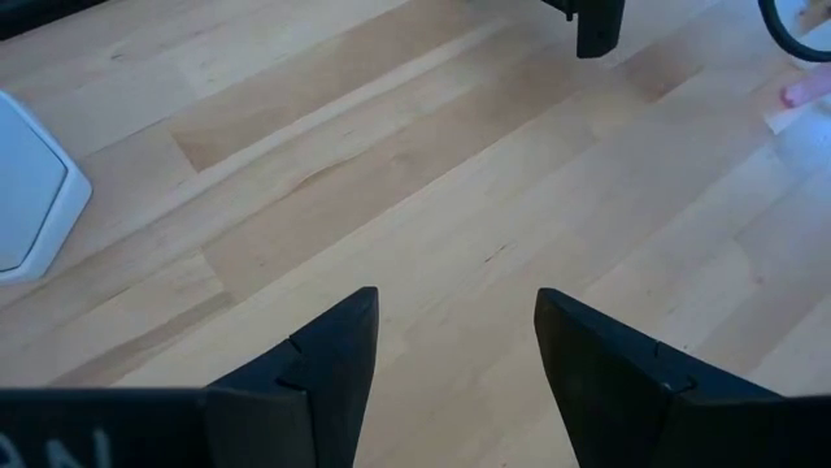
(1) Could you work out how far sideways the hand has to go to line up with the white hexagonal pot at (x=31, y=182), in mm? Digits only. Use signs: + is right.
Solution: -235
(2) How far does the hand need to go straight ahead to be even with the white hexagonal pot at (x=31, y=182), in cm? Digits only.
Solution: 14
